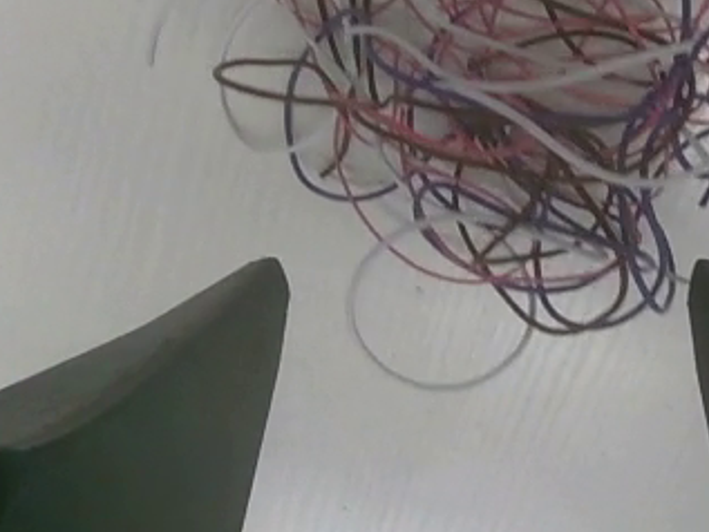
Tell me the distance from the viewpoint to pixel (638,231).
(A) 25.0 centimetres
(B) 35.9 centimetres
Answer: A
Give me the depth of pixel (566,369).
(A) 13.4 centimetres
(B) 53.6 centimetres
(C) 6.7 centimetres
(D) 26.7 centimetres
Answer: D
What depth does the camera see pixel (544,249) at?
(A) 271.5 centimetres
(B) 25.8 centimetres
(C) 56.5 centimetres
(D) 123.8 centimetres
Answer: B
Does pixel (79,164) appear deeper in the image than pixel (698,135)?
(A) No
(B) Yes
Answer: B
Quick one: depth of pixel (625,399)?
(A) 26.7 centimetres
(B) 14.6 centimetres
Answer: A
